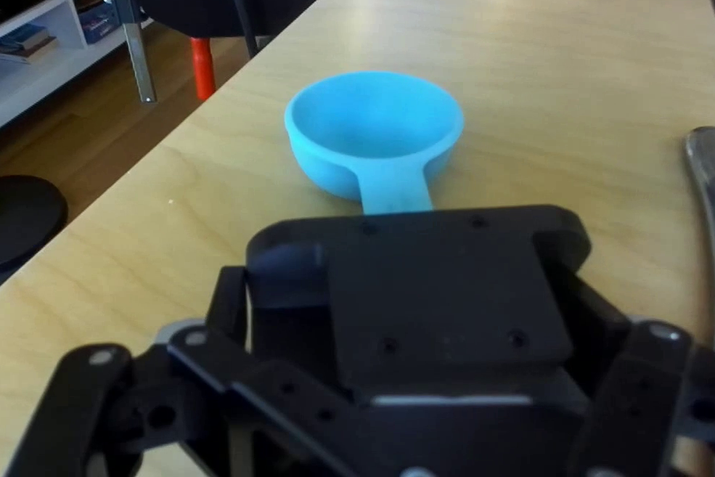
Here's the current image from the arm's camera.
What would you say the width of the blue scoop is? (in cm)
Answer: 6.6 centimeters.
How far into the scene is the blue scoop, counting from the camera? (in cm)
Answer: 23.6 centimeters.
